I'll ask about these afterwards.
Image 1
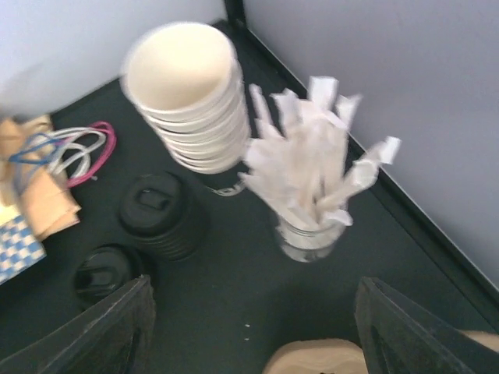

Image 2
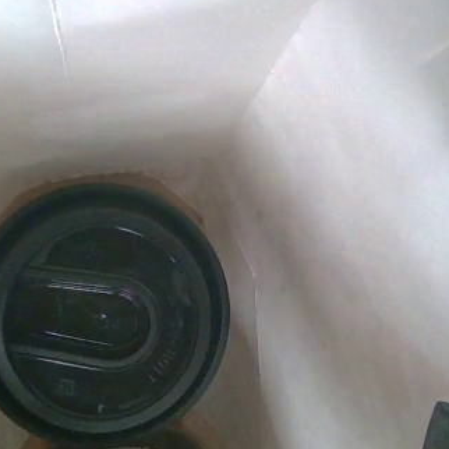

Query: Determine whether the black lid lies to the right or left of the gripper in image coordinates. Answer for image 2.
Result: Left.
